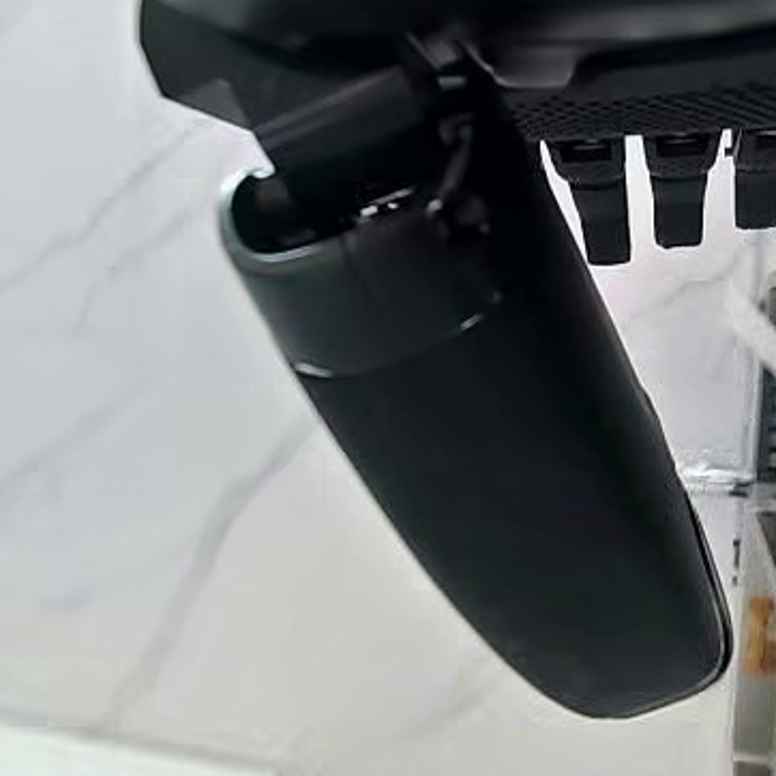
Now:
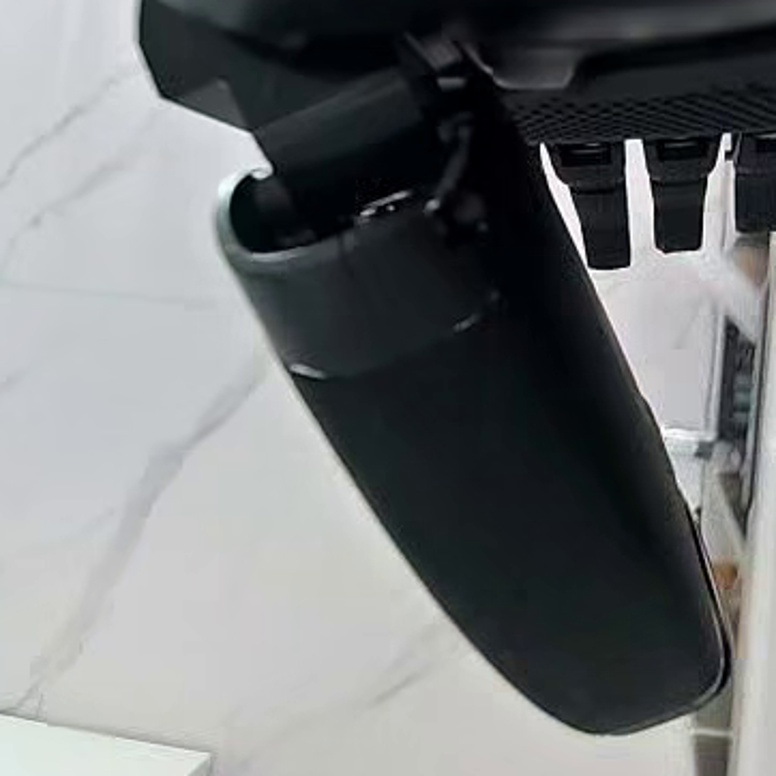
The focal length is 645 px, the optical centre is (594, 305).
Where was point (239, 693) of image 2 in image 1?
[304, 712]
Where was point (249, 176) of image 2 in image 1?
on the gripper
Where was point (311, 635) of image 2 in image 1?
[371, 658]
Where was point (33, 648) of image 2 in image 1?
[115, 668]
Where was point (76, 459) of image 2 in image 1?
[153, 492]
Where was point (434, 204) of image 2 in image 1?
on the gripper
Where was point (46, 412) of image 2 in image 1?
[125, 449]
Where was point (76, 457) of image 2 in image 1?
[153, 490]
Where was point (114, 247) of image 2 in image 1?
[185, 295]
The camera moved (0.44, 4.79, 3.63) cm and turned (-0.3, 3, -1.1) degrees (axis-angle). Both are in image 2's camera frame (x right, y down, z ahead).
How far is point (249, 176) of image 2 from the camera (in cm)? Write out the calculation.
In image 1: it moves with the camera, so can't triangulate
Depth by eye ≈ 5.5 cm
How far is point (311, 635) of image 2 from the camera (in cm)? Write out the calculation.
In image 1: (371, 658)
Lens distortion: small
Without the rotation = (371, 658) rotated by (0.3, -3, 1.1) degrees = (326, 656)
Shift in y = 656 - 635 = 21 px
Pixels from centre = 656 - 305 = 351 px
Depth = (focal length · move down - pixels from centre · move ahead) / shift = (645 · 4.79 - 351 · 3.63) / 21 = (3089.55 - 1274.13) / 21 = 1815.42 / 21 = 86.4 cm
